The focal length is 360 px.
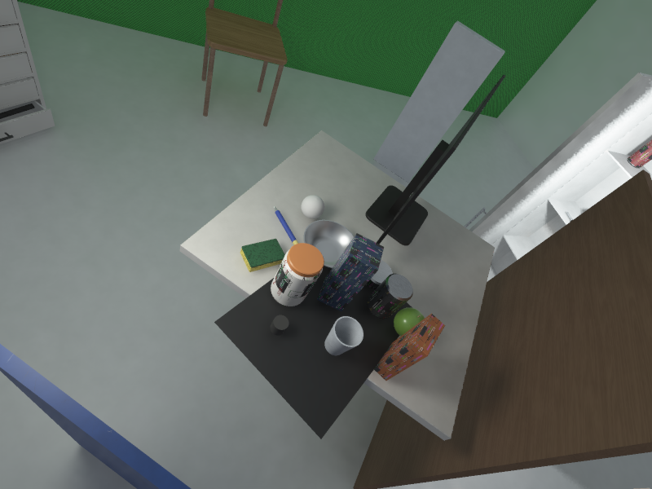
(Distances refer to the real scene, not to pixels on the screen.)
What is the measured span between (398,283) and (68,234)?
1400 mm

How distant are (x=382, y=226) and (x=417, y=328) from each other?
41.4 centimetres

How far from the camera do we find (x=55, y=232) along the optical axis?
1.464m

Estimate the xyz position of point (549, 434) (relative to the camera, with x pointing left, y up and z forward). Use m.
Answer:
(-0.428, -0.364, 0.681)

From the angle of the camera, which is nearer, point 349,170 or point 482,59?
point 349,170

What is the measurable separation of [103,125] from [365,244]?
1795 mm

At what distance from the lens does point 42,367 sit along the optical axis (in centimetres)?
118.8

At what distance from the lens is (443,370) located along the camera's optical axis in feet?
2.910

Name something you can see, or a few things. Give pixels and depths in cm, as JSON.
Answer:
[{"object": "sponge", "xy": [262, 254], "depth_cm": 86.3}, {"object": "jar", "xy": [297, 274], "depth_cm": 73.2}, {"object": "box", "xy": [410, 347], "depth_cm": 70.5}]

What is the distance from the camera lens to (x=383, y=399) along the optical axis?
1.548m

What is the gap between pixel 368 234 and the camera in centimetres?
107.5

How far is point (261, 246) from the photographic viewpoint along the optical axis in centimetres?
87.5

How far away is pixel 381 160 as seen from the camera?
2.561 m

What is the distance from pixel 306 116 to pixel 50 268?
1847 mm

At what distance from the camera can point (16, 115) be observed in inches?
67.02

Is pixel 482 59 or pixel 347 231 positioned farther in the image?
pixel 482 59

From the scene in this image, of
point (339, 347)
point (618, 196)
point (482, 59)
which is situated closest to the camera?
point (339, 347)

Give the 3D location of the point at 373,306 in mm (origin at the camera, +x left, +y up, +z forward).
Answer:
(-119, -156, 890)
